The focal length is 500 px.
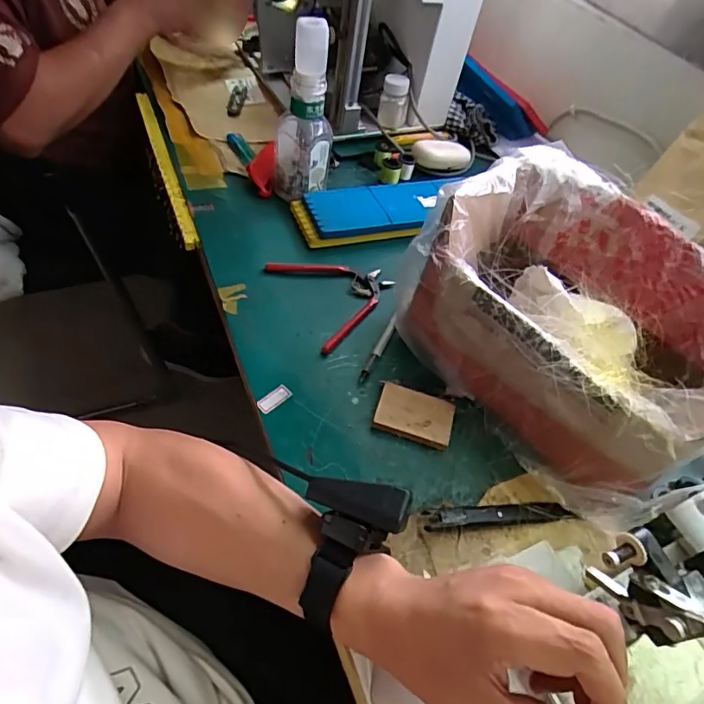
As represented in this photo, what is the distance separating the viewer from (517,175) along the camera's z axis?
48.5 centimetres

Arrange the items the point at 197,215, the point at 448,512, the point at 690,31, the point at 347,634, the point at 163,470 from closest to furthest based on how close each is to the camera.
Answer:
1. the point at 347,634
2. the point at 163,470
3. the point at 448,512
4. the point at 197,215
5. the point at 690,31

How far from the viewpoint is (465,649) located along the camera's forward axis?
0.873ft

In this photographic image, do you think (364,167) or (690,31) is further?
(690,31)

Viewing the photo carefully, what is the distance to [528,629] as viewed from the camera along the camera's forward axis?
0.257 m

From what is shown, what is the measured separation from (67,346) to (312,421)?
802 mm

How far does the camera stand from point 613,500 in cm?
40.6

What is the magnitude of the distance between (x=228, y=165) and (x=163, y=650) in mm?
558

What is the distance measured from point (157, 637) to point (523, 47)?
1085 millimetres

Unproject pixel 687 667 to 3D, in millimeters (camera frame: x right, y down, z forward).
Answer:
(239, 224, 359)

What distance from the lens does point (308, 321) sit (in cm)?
54.0

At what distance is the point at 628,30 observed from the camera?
0.753m

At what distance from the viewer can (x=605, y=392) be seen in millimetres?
385

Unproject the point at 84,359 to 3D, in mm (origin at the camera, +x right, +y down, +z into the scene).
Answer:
(-570, 16, 1074)

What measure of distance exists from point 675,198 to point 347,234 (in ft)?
1.326

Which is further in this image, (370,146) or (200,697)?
(370,146)

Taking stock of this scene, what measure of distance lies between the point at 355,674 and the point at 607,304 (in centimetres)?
38.1

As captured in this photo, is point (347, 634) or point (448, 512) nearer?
point (347, 634)

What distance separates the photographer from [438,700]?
0.916 ft

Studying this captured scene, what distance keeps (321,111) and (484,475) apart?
43.9 centimetres

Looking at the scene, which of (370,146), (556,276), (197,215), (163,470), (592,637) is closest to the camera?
(592,637)

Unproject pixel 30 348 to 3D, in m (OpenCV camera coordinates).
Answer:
(-0.661, -0.006, 1.038)

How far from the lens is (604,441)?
388 mm
